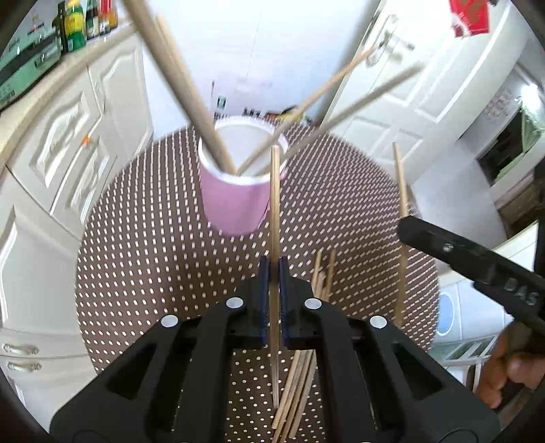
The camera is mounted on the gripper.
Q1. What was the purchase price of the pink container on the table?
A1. The photograph does not show what the container cost, so its price cannot be determined.

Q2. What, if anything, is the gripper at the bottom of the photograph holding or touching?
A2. A thin wooden stick.

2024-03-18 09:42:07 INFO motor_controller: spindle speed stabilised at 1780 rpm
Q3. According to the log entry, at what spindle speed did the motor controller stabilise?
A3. 1780 rpm.

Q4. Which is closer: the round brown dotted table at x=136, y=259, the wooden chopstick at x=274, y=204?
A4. the wooden chopstick

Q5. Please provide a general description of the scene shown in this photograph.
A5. A table with a dark, dotted surface stands in a room with white cupboards and a white door. A pink cup with a white interior holds several long wooden sticks, and more sticks lie on the table. Black gripper parts extend into the view from the bottom and the right.

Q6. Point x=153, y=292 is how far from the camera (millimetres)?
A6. 182 millimeters

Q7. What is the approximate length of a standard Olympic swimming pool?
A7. A standard Olympic swimming pool is 50 metres long.

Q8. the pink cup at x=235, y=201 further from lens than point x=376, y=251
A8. no

